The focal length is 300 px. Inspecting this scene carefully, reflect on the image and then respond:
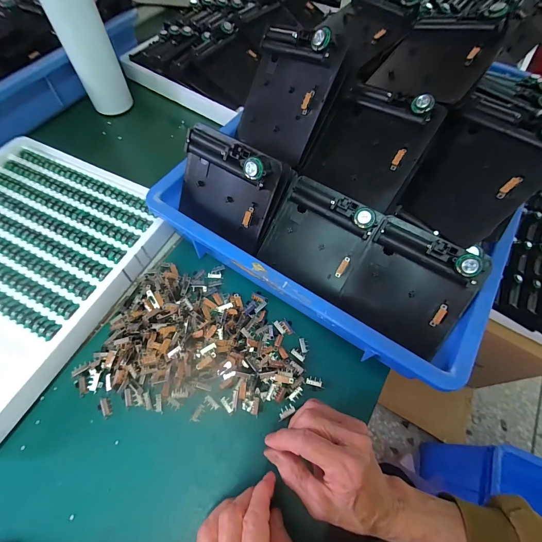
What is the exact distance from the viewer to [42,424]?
28.8cm

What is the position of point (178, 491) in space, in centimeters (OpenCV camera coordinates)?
(-8.4, 19.9, 26.8)

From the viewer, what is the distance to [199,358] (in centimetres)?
30.5

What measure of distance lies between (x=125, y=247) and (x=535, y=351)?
973 mm

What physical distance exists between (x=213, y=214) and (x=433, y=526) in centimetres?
35.8

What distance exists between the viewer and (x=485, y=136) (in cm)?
30.3

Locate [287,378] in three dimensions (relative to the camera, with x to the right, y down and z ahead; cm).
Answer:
(1.7, 11.2, 30.9)

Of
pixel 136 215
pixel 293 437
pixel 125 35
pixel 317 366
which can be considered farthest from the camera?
pixel 125 35

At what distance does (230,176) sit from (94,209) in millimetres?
194

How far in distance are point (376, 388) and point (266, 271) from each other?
0.169m

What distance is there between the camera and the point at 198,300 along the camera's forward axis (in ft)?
1.129

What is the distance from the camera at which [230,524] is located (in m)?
0.225

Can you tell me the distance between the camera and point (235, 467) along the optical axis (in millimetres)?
275

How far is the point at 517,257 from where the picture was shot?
2.508 ft

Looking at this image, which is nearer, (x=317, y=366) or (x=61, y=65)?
(x=317, y=366)

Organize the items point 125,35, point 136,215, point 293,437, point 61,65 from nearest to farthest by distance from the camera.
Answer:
1. point 293,437
2. point 136,215
3. point 61,65
4. point 125,35

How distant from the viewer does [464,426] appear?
96.6cm

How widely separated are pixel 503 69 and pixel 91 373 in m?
0.752

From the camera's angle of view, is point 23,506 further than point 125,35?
No

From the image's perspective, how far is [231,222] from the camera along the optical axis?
335 millimetres

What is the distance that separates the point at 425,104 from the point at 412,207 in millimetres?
102

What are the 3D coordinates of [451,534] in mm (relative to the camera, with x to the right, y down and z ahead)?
(150, 219, 246)

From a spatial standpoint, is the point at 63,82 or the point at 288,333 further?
the point at 63,82
